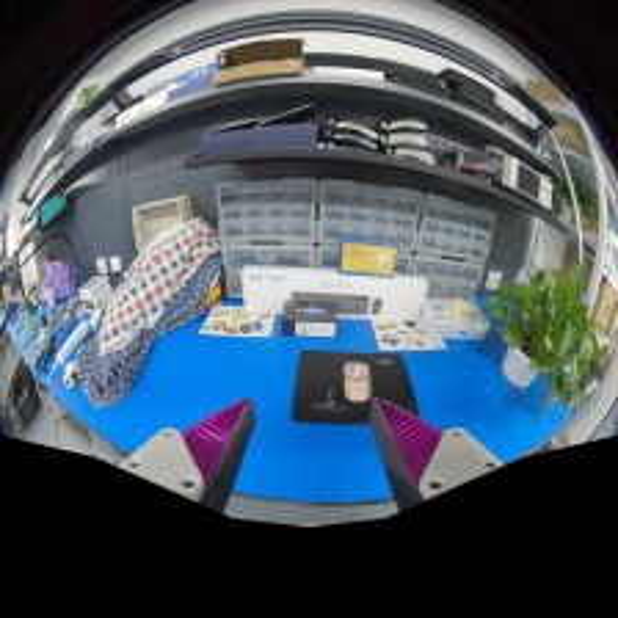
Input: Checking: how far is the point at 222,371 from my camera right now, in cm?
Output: 52.9cm
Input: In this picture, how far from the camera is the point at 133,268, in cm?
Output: 63.6cm
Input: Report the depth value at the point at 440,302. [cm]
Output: 68.1cm
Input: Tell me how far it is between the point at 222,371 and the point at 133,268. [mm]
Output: 482mm
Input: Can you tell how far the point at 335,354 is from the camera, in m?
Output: 0.588m
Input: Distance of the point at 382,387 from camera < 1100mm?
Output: yes
